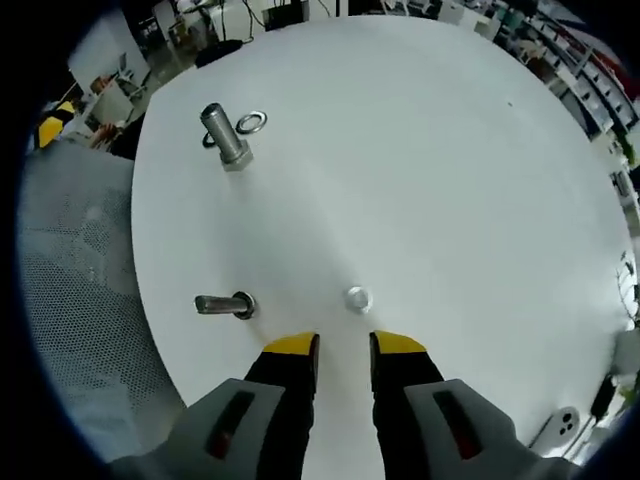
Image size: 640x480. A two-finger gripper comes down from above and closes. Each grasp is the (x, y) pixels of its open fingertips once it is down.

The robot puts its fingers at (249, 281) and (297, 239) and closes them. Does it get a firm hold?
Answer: No

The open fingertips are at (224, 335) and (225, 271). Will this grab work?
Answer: Yes

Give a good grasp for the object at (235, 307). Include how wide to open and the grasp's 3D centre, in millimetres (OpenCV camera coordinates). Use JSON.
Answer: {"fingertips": [[209, 321], [250, 285]], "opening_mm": 38, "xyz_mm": [-65, 40, 113]}

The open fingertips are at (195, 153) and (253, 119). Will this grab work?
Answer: Yes

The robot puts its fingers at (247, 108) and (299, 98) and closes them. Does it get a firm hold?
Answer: No

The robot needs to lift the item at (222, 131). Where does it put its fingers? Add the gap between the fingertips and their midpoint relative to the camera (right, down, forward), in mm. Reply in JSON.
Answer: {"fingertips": [[200, 143], [249, 125]], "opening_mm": 49, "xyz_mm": [-94, -89, 144]}

